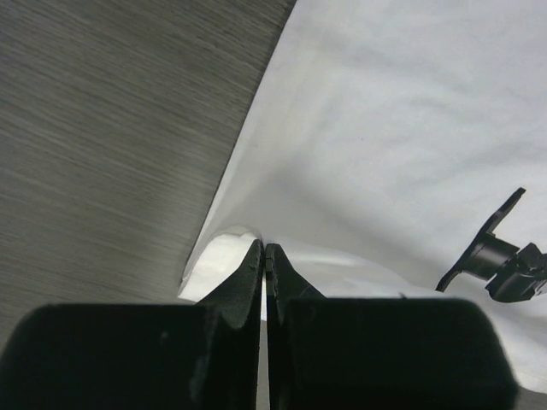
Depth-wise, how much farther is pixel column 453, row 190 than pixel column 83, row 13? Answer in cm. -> ~6.9 centimetres.
